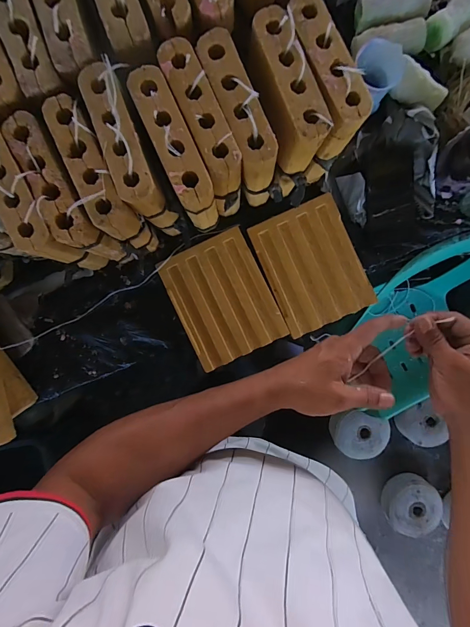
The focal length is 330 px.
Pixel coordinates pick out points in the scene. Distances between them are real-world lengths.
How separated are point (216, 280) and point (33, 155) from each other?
12.05 inches

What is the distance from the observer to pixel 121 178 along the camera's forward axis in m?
0.39

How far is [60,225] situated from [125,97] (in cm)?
16.6

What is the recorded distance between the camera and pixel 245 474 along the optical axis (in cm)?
32.7

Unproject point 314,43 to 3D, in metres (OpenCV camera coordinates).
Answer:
(0.093, -0.314, 0.388)

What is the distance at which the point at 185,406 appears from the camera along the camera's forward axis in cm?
34.7

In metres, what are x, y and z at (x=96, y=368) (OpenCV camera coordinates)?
(-0.244, 0.097, 0.588)

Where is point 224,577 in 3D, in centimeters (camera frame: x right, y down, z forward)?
(-0.6, 16.3, 20.6)

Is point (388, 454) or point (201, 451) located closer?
point (201, 451)

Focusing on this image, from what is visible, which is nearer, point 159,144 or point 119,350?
point 159,144

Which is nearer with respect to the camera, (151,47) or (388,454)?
(151,47)

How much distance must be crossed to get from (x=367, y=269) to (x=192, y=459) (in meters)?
0.44

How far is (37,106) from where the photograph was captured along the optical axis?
0.39 metres

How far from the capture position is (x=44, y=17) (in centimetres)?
38.3

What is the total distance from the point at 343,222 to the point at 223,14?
0.34 meters

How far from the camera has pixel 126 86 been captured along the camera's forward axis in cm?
38.8

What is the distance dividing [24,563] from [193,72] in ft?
1.59

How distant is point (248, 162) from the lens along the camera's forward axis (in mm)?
399

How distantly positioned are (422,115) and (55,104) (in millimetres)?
536

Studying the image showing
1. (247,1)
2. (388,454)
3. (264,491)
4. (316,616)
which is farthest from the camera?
(388,454)

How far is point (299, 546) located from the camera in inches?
9.95

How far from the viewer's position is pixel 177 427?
1.124 feet

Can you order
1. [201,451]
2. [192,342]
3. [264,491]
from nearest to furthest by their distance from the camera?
[264,491] → [201,451] → [192,342]
